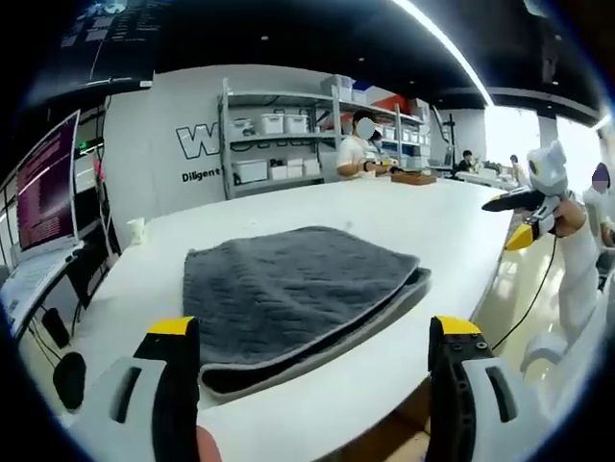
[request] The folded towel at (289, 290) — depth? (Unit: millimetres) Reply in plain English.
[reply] The distance between the lens and the folded towel at (289, 290) is 281mm.
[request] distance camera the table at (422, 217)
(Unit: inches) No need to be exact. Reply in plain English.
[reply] Seen from the camera, the table at (422, 217) lies at a depth of 23in.
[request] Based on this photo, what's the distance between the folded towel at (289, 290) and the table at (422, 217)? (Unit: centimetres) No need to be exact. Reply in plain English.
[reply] The distance separating the folded towel at (289, 290) and the table at (422, 217) is roughly 51cm.
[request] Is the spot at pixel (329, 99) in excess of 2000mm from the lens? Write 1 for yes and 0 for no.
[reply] 1
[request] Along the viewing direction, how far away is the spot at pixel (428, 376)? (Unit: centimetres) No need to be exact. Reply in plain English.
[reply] Relative to the camera, the spot at pixel (428, 376) sits at a depth of 14cm.
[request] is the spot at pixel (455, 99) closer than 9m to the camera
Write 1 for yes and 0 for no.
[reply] 1
